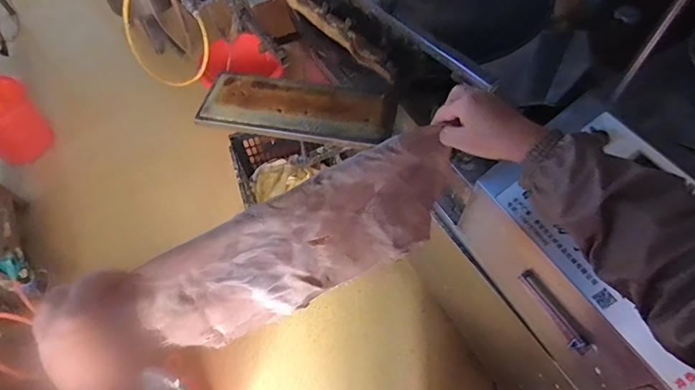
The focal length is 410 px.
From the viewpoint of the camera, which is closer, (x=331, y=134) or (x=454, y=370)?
(x=331, y=134)

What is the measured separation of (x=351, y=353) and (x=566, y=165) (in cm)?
112.5

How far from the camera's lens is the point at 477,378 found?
1236 millimetres

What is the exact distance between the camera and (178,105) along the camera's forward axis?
1.916m

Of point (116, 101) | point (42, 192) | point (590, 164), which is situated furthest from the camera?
point (116, 101)

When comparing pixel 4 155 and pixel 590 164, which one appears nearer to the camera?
pixel 590 164

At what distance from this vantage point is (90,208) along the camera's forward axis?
68.87 inches

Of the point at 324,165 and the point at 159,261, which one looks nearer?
the point at 159,261

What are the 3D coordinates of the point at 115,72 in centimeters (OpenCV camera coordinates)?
(-119.8, -63.2, 211.5)

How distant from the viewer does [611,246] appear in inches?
14.62

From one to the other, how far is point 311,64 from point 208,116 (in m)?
0.565

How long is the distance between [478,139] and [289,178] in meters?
1.086

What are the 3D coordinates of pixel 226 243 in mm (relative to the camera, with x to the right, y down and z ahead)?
(-125, 50, 423)

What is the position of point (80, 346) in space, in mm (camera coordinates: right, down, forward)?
(-202, 115, 311)

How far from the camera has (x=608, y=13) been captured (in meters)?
1.183

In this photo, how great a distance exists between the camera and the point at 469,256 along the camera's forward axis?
955mm

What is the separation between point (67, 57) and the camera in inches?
88.39

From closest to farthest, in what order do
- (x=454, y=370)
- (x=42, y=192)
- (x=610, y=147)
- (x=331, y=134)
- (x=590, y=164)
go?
1. (x=590, y=164)
2. (x=610, y=147)
3. (x=331, y=134)
4. (x=454, y=370)
5. (x=42, y=192)

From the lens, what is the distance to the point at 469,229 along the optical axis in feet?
2.981

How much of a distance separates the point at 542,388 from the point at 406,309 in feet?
1.676

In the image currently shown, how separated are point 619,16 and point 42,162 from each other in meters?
2.336

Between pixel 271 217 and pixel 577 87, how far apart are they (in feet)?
2.576

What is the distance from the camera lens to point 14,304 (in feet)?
4.191
